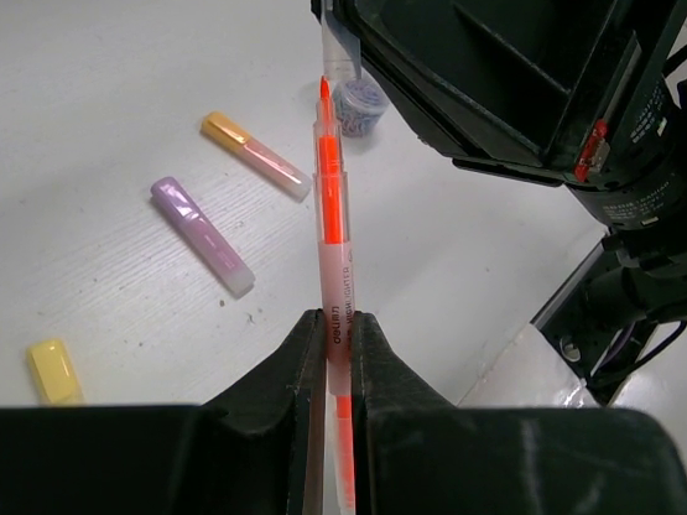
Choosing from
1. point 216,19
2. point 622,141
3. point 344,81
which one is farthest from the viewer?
point 216,19

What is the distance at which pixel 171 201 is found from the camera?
0.417 meters

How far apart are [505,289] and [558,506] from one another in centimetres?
52.6

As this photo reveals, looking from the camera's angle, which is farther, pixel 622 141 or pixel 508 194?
pixel 508 194

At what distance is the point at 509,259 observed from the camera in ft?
1.796

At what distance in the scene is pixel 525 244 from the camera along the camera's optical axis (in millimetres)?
566

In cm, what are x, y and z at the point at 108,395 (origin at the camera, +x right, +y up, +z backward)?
(-17.2, -10.1, -35.7)

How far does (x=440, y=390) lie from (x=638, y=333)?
11.34 inches

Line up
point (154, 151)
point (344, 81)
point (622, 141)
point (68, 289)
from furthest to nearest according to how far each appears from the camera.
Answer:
point (154, 151) → point (68, 289) → point (622, 141) → point (344, 81)

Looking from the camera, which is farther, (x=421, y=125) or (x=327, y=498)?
(x=327, y=498)

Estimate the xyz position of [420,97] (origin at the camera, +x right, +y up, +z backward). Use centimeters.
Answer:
(2.4, 4.9, -14.8)

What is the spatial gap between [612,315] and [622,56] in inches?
17.76

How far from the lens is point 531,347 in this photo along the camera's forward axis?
1.659ft

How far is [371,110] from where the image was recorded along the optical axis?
49.7 cm

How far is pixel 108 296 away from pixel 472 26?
0.344 metres

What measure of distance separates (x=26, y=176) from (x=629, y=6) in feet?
1.392

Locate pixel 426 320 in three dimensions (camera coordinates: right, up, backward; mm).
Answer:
(83, -62, -478)

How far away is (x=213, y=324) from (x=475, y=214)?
31.8 cm

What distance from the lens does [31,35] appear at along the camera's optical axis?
0.445m

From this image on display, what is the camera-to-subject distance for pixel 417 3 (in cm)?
12.7

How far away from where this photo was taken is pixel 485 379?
473 mm

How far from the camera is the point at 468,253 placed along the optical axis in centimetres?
52.9

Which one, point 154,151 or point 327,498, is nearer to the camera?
point 327,498
